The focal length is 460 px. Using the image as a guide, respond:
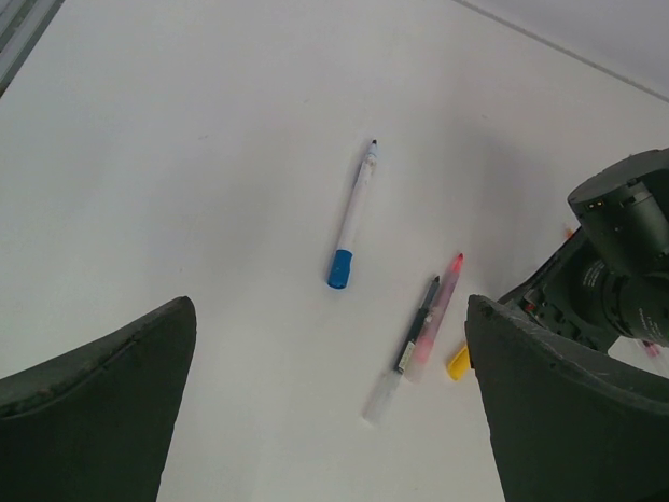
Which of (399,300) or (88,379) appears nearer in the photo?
(88,379)

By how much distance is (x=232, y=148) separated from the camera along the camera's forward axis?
1.398 ft

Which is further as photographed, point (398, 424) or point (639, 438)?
point (398, 424)

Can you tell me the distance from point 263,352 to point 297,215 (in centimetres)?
12.7

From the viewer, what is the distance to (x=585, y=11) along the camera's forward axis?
24.67 inches

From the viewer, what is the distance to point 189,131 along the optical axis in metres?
0.418

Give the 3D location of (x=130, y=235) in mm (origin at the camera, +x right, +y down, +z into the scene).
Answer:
(-163, -12, 369)

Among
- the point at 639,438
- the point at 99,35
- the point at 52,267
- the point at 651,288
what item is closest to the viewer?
the point at 639,438

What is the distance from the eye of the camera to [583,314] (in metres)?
0.347

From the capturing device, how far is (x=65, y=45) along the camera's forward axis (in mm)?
409

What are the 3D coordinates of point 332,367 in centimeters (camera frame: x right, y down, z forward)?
(-0.2, 9.7, 38.3)

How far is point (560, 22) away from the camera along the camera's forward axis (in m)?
0.645

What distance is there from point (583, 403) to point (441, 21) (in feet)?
2.012

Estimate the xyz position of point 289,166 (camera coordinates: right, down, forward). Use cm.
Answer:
(-4.3, -8.0, 43.8)

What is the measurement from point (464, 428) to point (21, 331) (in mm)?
356

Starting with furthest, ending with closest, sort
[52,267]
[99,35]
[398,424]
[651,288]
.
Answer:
[99,35] → [398,424] → [52,267] → [651,288]

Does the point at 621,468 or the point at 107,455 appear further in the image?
the point at 107,455

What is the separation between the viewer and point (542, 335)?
0.105 m

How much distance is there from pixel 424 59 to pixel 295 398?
1.372 ft

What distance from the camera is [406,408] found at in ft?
1.283

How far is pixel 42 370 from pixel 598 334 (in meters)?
0.379

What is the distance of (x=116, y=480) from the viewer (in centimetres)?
9.6

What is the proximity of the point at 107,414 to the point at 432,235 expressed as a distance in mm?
401
